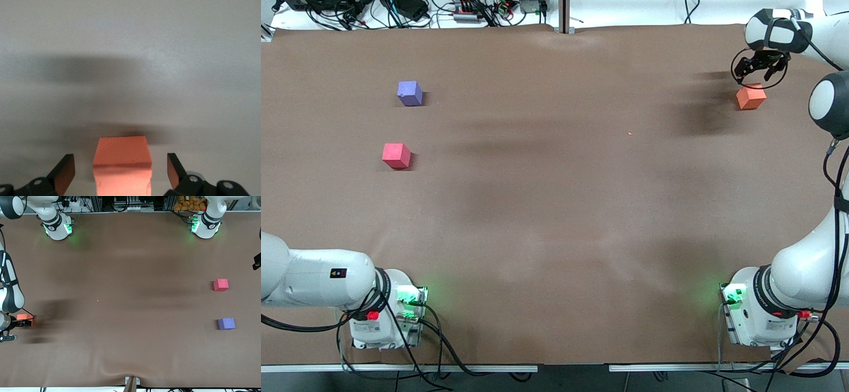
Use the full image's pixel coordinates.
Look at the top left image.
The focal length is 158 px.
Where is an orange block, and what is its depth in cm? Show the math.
Pixel: (122, 164)
Endpoints: (93, 165), (151, 165)
Size in the image = 151 - 93 = 58 px
Real size: about 5.7 cm
Distance from the camera = focal length * real size / size in the image = 158 * 5.7 / 58 = 15.5 cm
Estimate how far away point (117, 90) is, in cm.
19.8
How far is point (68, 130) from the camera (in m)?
0.206
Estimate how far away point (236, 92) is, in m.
0.207
